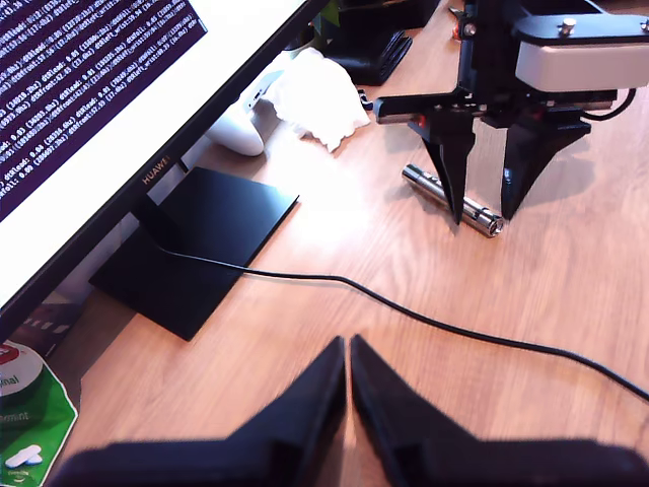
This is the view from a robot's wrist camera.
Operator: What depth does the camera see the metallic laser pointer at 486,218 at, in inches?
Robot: approx. 14.4 inches
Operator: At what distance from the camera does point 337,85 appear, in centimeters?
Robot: approx. 53.0 centimeters
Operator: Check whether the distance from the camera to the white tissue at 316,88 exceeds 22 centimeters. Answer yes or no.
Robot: yes
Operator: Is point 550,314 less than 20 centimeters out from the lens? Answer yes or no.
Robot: no
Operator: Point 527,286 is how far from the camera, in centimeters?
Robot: approx. 33.2 centimeters
